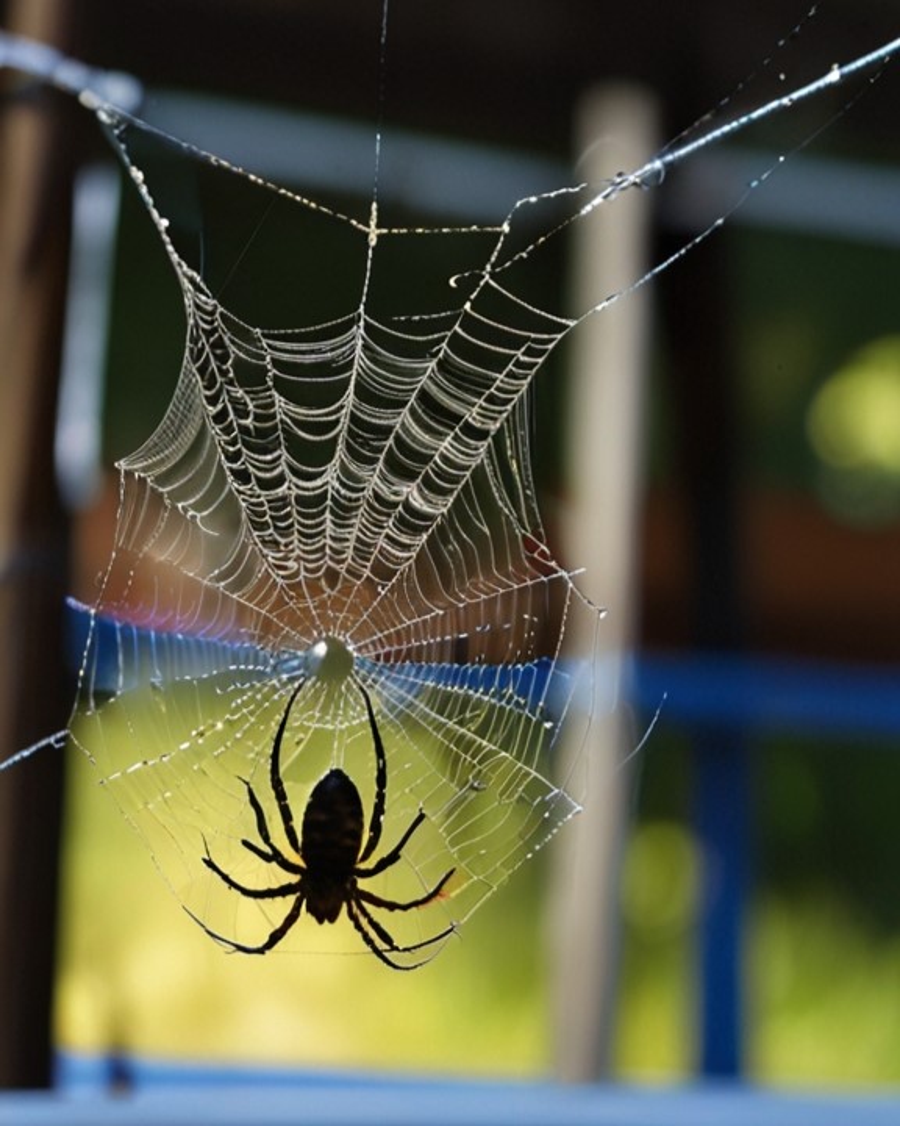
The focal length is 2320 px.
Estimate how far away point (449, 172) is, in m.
0.667
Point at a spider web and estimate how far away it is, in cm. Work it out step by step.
Location: (336, 557)
Edge pixels: (324, 207), (342, 945)
Size in pixels = sqrt((342 - 324)^2 + (945 - 207)^2) = 738 px
Physical size ≈ 14.5 cm
Distance = focal length * physical size / size in pixels = 2320 * 14.5 / 738 = 45.6 cm
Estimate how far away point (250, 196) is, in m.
0.443
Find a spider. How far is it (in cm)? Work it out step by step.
Location: (330, 854)
Edge pixels: (292, 692), (386, 964)
Size in pixels = sqrt((386 - 292)^2 + (964 - 692)^2) = 288 px
Physical size ≈ 4.9 cm
Distance = focal length * physical size / size in pixels = 2320 * 4.9 / 288 = 39.5 cm
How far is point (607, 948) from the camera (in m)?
0.620
